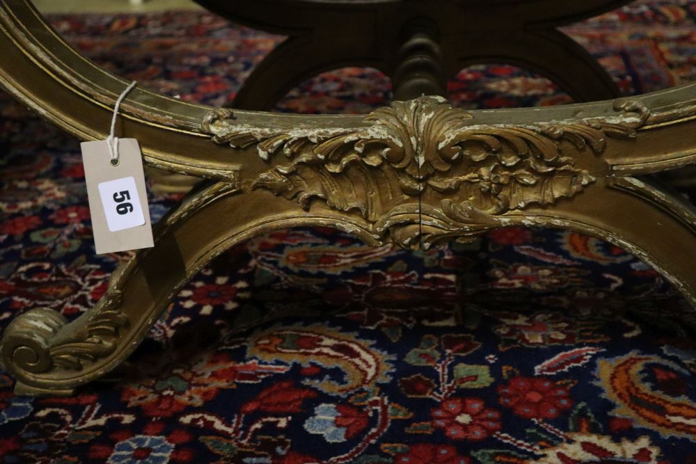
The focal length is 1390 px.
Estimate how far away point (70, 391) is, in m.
1.118
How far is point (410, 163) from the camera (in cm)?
101.2
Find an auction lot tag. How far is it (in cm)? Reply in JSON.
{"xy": [117, 197], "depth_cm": 101.2}
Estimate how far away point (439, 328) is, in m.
1.180
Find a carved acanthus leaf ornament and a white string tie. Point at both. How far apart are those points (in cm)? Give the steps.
Carved acanthus leaf ornament: at (428, 159), depth ≈ 101.0 cm
White string tie: at (111, 136), depth ≈ 101.8 cm
Offset across the image ≈ 23.3 cm
Depth offset = 101.8 - 101.0 = 0.8 cm
Straight-line distance = √(offset across the image² + depth offset²) = √(23.3² + 0.8²) = 23.3 cm
